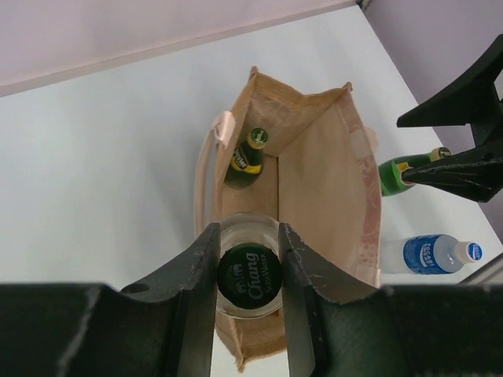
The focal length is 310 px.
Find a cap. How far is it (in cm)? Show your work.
Position in the image: (467, 251)
Edges: (468, 242), (468, 262)
Apparent size = 262 - 242 = 20 px
Physical size ≈ 2.9 cm
Distance from the camera = focal length · physical size / apparent size = 310 · 2.9 / 20 = 45.0 cm
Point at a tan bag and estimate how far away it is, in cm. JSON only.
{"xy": [318, 184], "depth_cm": 51.5}
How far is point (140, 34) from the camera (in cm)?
59.7
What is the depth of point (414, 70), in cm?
79.6
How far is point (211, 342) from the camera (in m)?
0.095
